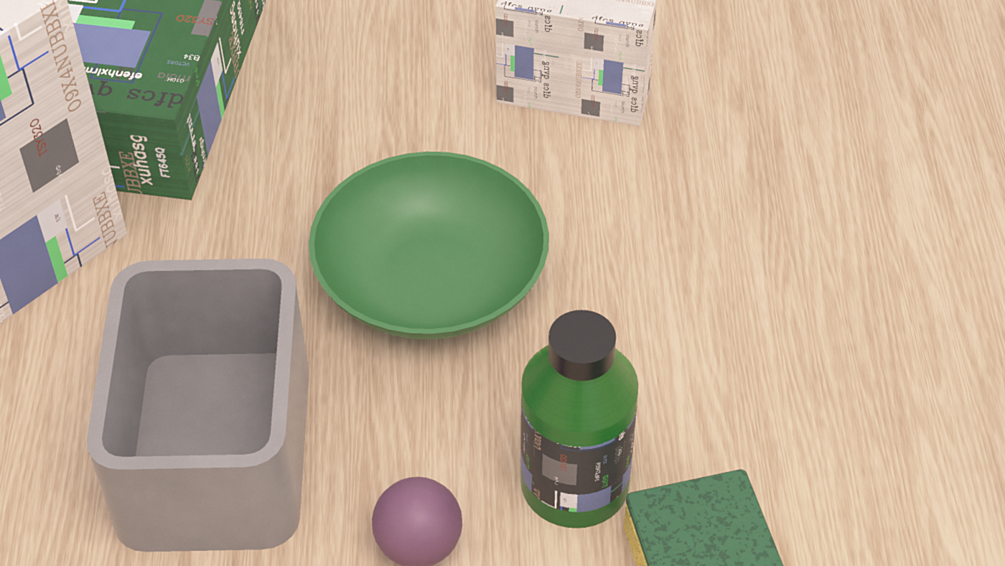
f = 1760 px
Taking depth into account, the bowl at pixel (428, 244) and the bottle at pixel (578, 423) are 20.7 cm apart.
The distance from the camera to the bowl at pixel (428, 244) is 96.3 cm.
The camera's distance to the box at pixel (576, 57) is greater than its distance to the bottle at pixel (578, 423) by 20.5 cm.
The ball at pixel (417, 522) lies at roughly 80.9 cm from the camera.
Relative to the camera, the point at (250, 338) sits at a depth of 90.7 cm.
